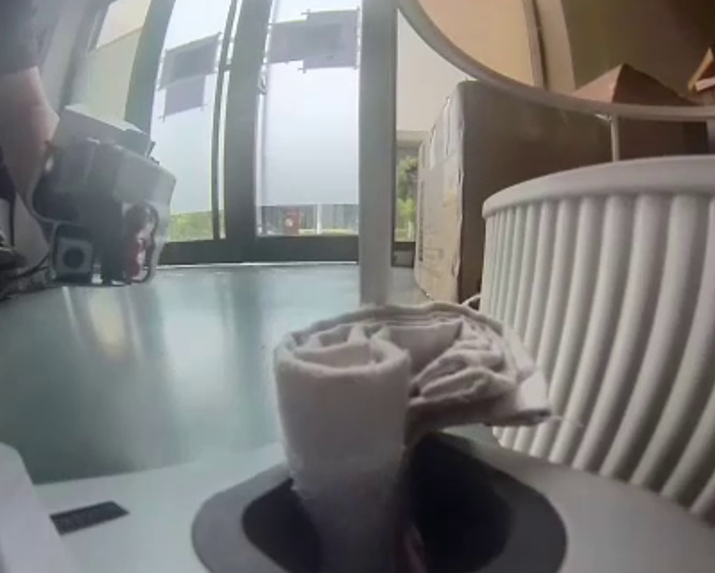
**Question:** Report the depth value at the spot at pixel column 339, row 221. A rough figure will do.
**Answer:** 150 cm.

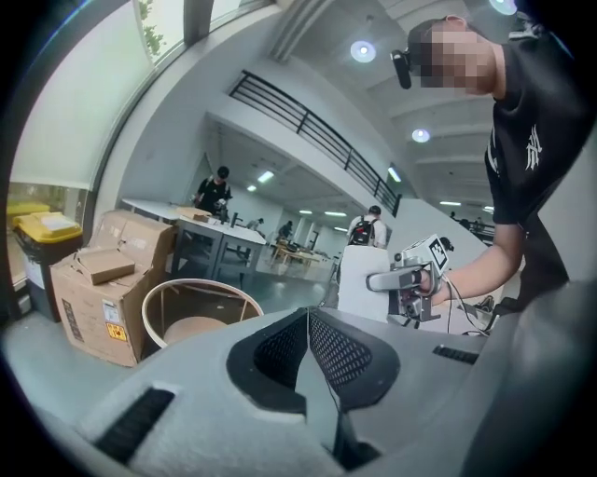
**Question:** Report the depth value at the spot at pixel column 428, row 212. A rough figure will do.
**Answer:** 386 cm.

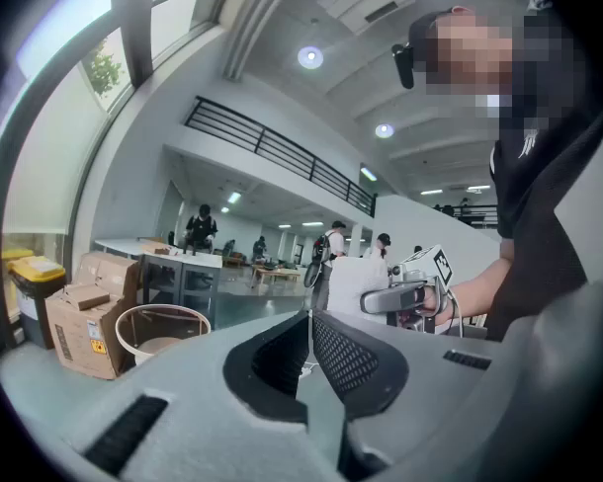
**Question:** Report the depth value at the spot at pixel column 401, row 275. A rough figure will do.
**Answer:** 24 cm.

